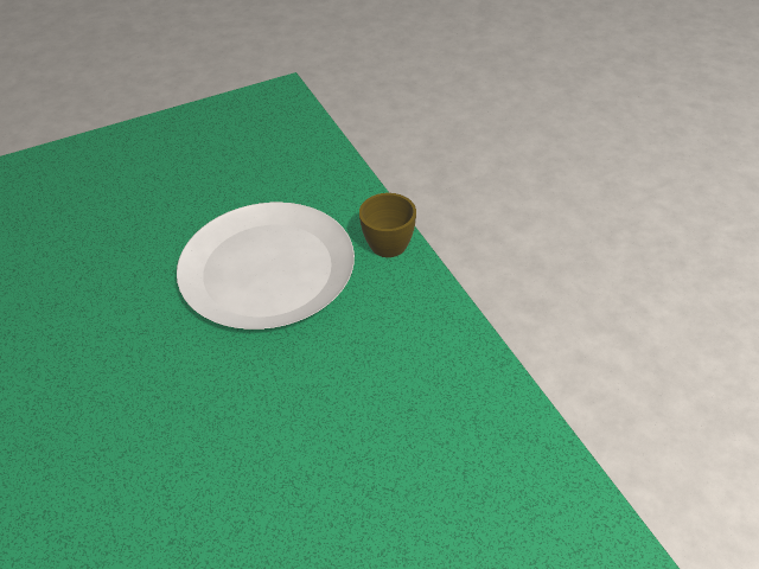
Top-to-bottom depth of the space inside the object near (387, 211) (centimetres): 6.0 centimetres
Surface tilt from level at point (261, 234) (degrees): 0°
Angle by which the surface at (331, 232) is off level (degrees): 24°
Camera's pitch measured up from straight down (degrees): 43°
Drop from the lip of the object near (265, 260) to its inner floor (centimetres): 1.5 centimetres
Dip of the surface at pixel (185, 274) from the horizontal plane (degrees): 27°
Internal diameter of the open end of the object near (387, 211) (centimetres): 7.1 centimetres
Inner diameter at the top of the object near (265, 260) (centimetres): 24.7 centimetres
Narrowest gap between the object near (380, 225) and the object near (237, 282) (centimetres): 2.0 centimetres
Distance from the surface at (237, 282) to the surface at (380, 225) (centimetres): 22.3 centimetres
